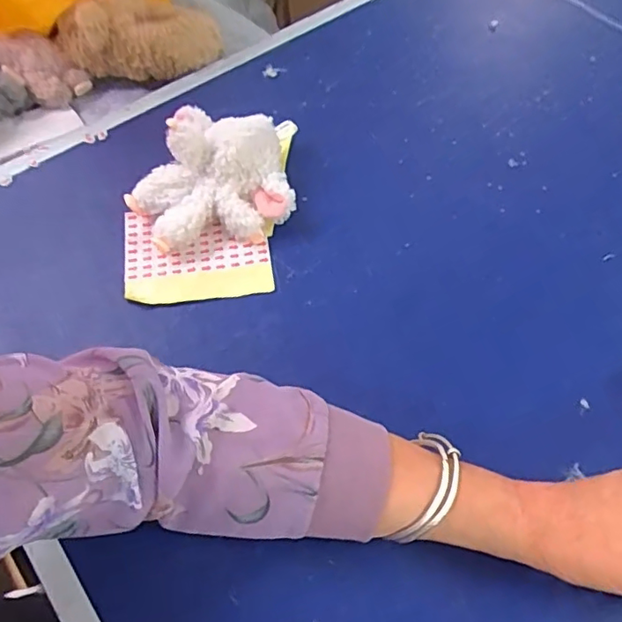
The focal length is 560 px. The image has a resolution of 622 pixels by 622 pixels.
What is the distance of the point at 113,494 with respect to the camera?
30.8cm

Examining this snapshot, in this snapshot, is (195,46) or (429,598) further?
(195,46)

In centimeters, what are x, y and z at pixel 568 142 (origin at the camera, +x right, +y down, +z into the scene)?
(24.9, -16.3, 53.8)

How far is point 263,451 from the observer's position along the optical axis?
316mm

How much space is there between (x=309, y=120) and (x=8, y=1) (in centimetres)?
31.6

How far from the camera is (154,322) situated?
1.428 feet

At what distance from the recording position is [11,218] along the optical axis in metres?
0.49

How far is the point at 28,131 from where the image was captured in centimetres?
55.4

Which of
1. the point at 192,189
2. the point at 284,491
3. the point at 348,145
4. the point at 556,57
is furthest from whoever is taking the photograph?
the point at 556,57

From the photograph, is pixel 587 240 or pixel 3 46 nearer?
pixel 587 240

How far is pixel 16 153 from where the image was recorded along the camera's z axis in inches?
20.44

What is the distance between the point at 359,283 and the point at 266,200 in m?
0.11

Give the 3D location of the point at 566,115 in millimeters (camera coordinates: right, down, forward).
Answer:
(258, -196, 559)

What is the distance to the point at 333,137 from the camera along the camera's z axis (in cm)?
54.6

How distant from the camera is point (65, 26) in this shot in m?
0.57

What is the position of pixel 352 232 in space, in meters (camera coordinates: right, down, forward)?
(0.037, -0.069, 0.485)

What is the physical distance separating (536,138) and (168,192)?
353 millimetres

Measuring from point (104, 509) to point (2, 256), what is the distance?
0.27m

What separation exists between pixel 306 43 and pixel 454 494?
50.3 centimetres

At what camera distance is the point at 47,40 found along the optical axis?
0.58 metres

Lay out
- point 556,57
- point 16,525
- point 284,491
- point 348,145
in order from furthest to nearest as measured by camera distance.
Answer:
point 556,57, point 348,145, point 284,491, point 16,525

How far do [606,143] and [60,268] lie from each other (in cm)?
51.4

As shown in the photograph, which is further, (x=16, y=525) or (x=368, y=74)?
(x=368, y=74)
